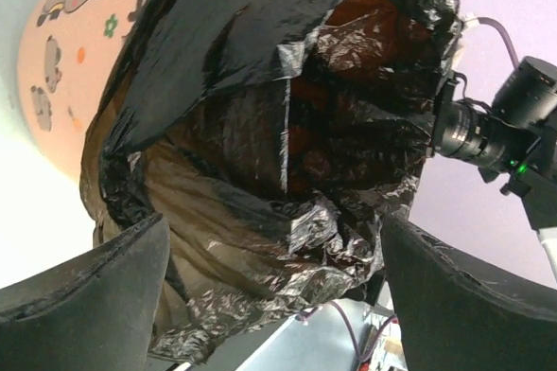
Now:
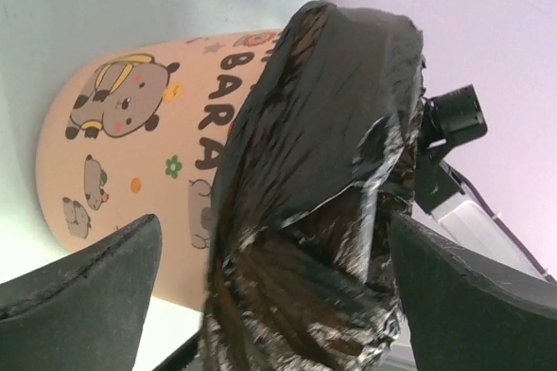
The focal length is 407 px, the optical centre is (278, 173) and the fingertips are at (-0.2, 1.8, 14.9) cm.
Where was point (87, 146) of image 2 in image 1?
[49, 28]
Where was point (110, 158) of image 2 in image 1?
[64, 34]
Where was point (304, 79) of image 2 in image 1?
out of view
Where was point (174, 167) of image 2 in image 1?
[111, 27]
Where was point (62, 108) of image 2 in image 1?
[41, 2]
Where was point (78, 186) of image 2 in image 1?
[41, 71]
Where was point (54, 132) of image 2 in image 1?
[30, 24]
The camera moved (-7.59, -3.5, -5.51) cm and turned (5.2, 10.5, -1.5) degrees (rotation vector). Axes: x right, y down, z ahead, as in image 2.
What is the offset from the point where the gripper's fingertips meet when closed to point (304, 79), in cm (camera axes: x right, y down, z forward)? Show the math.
In image 1: out of view, so can't triangulate
Depth ≈ 20.1 cm
Right of the camera = (x - centre x) × depth / focal length = (304 - 278) × 20.1 / 407 = 1.3 cm
Down from the camera = (y - centre y) × depth / focal length = (79 - 173) × 20.1 / 407 = -4.6 cm
Offset = (right, down, depth) - fingertips = (1.3, -4.6, 20.1) - (-0.2, 1.8, 14.9) = (1.5, -6.4, 5.2) cm
Would closing now pinch that exact spot? no
